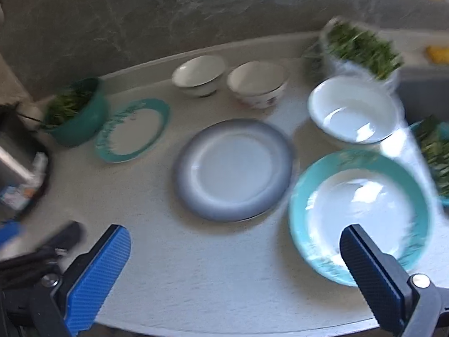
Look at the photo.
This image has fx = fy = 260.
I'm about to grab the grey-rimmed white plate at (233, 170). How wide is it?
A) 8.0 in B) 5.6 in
A
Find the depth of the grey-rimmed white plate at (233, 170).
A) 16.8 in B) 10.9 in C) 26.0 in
A
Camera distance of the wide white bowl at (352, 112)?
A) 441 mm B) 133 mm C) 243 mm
A
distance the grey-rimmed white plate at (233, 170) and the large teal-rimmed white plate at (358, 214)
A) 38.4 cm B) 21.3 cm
B
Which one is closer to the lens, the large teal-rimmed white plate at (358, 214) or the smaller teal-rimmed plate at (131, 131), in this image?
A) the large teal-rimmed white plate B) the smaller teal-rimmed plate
A
